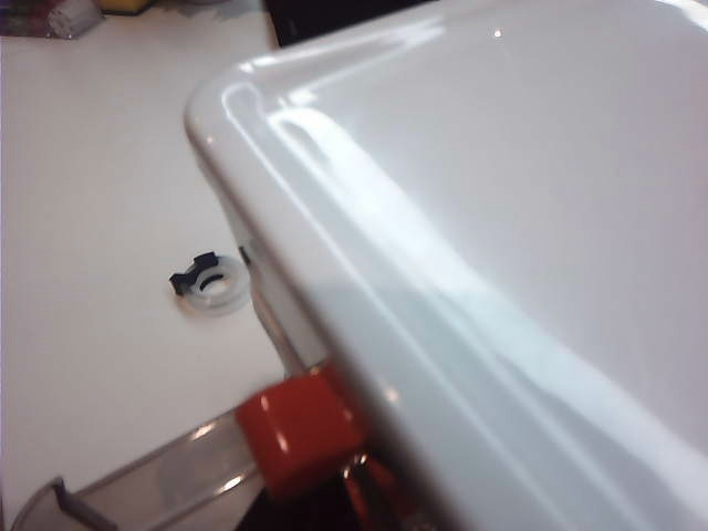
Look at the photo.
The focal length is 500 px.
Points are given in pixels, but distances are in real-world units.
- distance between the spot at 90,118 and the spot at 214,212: 25 centimeters
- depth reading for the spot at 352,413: 8 centimeters
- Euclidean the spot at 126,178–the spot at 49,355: 21 centimeters
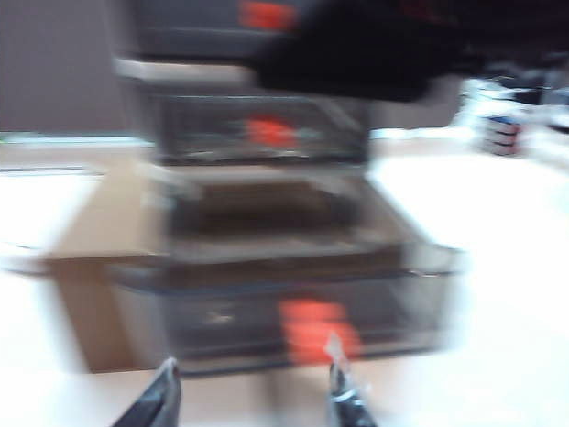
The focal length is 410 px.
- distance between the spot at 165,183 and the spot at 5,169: 50 centimeters
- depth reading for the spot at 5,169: 62 centimeters
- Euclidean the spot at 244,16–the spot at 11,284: 33 centimeters
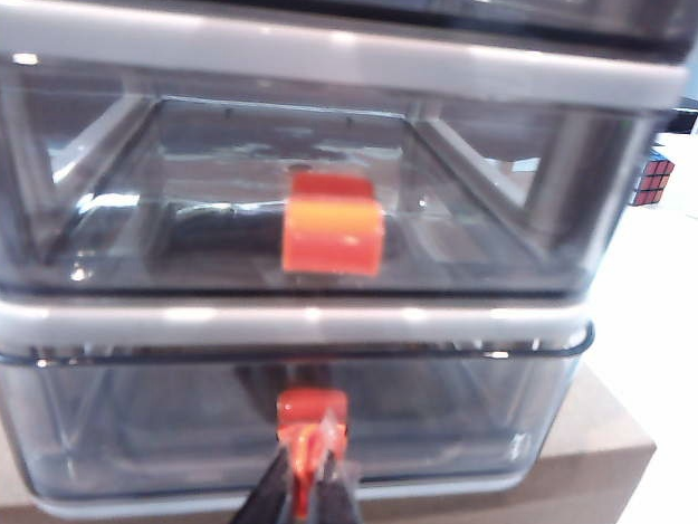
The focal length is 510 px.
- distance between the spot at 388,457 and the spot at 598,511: 9 centimeters
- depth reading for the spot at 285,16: 8 centimeters
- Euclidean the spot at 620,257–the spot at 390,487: 46 centimeters
